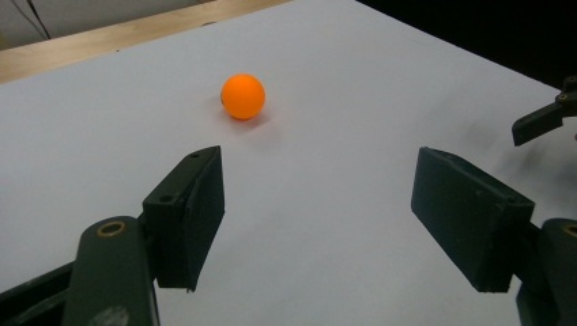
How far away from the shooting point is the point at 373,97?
0.331m

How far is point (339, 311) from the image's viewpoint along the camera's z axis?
177 mm

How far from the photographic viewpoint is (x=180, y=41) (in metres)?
0.360

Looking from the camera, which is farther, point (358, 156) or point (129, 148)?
point (358, 156)

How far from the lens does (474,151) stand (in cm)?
29.1

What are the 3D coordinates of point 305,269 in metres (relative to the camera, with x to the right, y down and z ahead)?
(0.012, 0.070, 0.191)

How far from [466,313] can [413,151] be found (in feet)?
0.467

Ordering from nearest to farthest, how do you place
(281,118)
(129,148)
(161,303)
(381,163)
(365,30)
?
(161,303) → (129,148) → (381,163) → (281,118) → (365,30)

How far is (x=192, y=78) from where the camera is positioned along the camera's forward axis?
31.3 centimetres

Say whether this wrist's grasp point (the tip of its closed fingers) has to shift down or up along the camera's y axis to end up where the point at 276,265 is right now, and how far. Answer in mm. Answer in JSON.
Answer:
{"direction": "down", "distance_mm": 60}

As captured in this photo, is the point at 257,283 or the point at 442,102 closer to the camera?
the point at 257,283

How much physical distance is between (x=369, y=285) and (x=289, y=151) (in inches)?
4.91

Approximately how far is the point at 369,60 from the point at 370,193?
22.0cm

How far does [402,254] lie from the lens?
20.7cm

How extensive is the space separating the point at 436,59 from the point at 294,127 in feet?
0.873

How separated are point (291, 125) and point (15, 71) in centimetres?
30.8

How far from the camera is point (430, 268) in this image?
203mm

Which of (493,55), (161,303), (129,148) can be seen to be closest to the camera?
(161,303)

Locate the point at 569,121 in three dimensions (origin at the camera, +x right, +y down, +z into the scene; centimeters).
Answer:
(33.2, -4.8, 34.4)

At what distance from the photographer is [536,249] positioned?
0.217ft

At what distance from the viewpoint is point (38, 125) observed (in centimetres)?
24.5

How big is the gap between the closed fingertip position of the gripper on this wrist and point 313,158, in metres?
0.146

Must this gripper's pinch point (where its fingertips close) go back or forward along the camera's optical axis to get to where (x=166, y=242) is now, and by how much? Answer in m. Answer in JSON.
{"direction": "back", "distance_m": 0.042}

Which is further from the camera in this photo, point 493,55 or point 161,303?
point 493,55

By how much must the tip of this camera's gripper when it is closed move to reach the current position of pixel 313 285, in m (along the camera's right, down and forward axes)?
(0.006, 0.071, 0.072)

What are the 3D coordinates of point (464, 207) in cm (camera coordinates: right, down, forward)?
(4.9, 1.2, 8.0)

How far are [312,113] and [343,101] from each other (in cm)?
4.5
